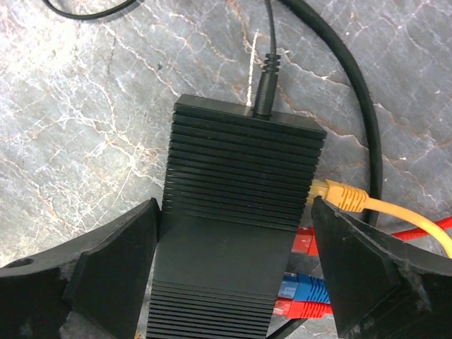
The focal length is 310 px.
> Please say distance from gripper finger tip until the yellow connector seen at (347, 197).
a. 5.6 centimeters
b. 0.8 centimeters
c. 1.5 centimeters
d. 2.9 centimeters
a. 5.6 centimeters
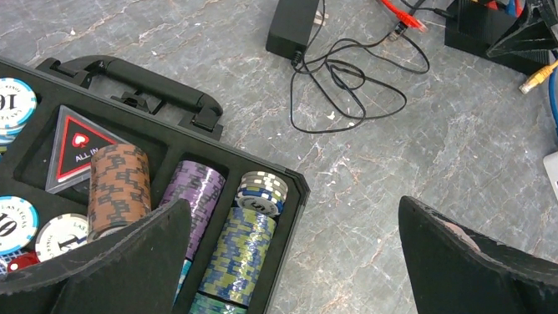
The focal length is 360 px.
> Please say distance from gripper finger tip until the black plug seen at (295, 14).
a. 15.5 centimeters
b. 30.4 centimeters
b. 30.4 centimeters
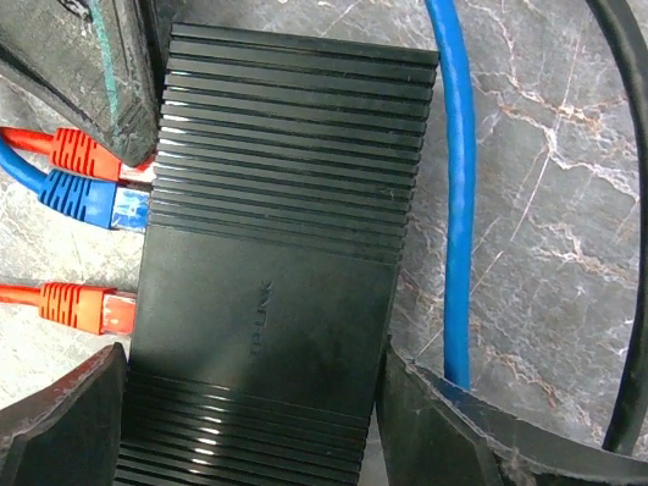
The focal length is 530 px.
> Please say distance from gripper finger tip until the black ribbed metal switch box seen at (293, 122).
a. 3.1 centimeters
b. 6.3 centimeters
b. 6.3 centimeters
